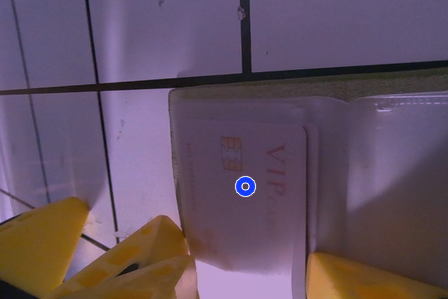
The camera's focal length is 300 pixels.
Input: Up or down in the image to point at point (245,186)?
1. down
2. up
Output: 2
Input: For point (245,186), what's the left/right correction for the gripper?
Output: left: 0.2 cm
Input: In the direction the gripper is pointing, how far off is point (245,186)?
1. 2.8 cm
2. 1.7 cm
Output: 2
